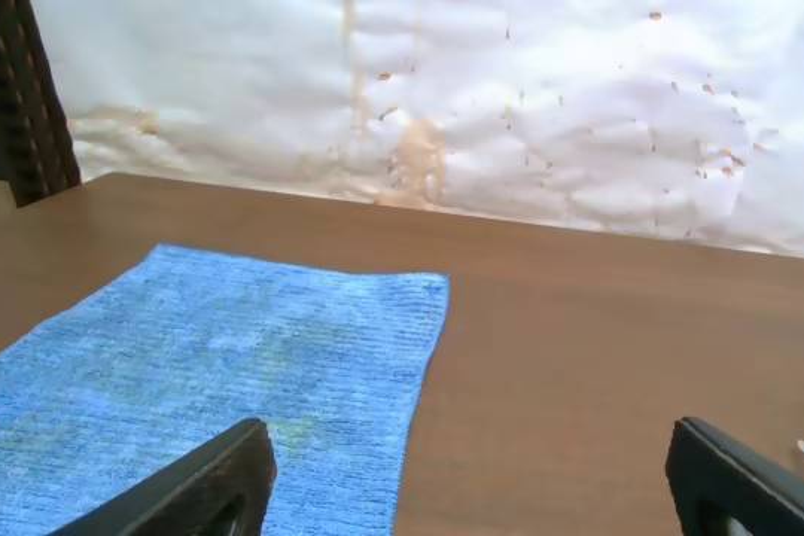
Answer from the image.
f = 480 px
Is the cloth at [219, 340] further left than the gripper is?
yep
Estimate how much forward motion is left before the fingertips draw even with the cloth. Measure in mm.
222 millimetres
